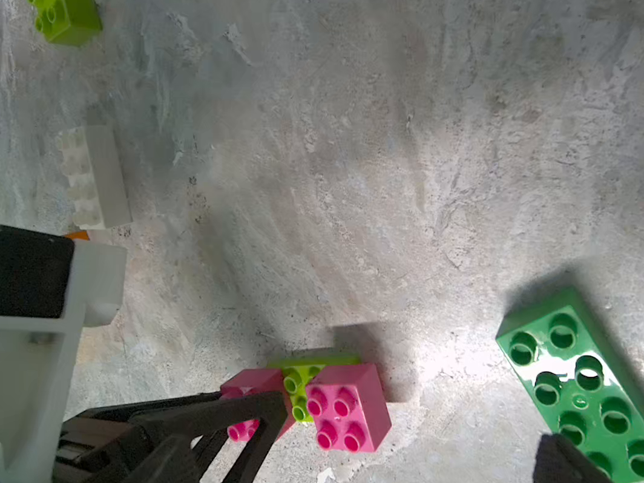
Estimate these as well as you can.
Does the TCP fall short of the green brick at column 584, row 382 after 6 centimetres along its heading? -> Nope
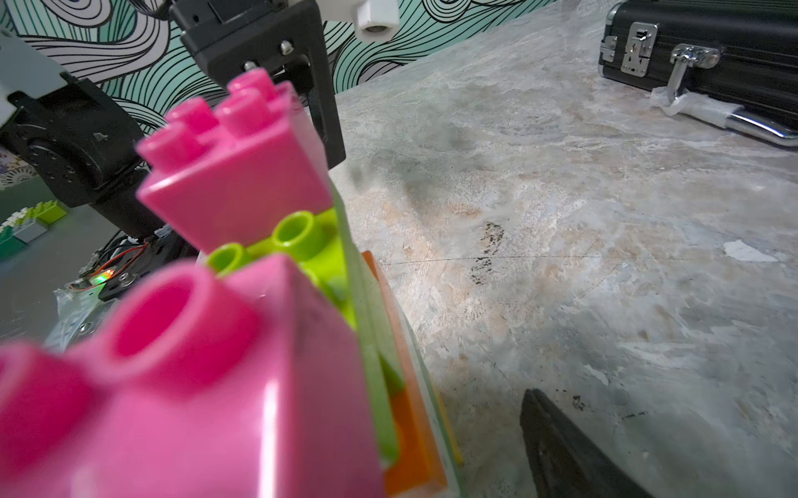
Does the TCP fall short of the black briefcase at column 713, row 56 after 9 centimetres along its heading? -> Yep
